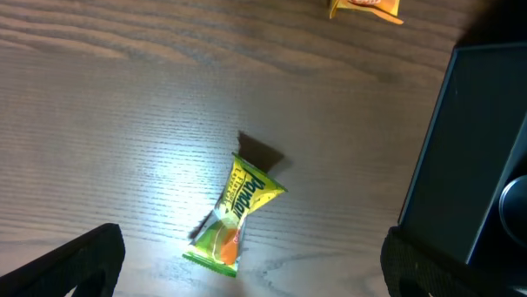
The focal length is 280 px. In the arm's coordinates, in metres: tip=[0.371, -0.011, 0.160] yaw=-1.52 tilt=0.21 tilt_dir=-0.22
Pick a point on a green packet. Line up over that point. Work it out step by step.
Green packet: pixel (251, 188)
Where the gripper would land: (239, 131)
Error right in the picture ~ 0.010 m
Error up in the picture ~ -0.042 m
Picture right, in the arm's axes = (cos(yaw), sin(yaw)) = (cos(-1.52), sin(-1.52)) = (0.051, -0.999)
Picture up, in the arm's axes = (-sin(yaw), cos(yaw)) = (0.999, 0.051)
Move = error right * picture right + error up * picture up = 0.010 * (0.051, -0.999) + (-0.042) * (0.999, 0.051) = (-0.041, -0.012) m
Target = tip + move = (0.371, -0.011) + (-0.041, -0.012) = (0.330, -0.023) m
Distance to move = sqrt((-0.041)**2 + (-0.012)**2) = 0.043 m
Lined up before the move (within 0.02 m)? 0.043 >= 0.02, so no
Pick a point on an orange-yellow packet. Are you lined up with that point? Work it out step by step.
Orange-yellow packet: pixel (384, 9)
Where the gripper would land: (239, 131)
Error right in the picture ~ 0.110 m
Error up in the picture ~ 0.102 m
Picture right, in the arm's axes = (cos(yaw), sin(yaw)) = (cos(-1.52), sin(-1.52)) = (0.051, -0.999)
Picture up, in the arm's axes = (-sin(yaw), cos(yaw)) = (0.999, 0.051)
Move = error right * picture right + error up * picture up = 0.110 * (0.051, -0.999) + 0.102 * (0.999, 0.051) = (0.108, -0.105) m
Target = tip + move = (0.371, -0.011) + (0.108, -0.105) = (0.479, -0.116) m
Distance to move = sqrt(0.108**2 + (-0.105)**2) = 0.151 m
Lined up (within 0.02 m)? 0.151 >= 0.02, so no
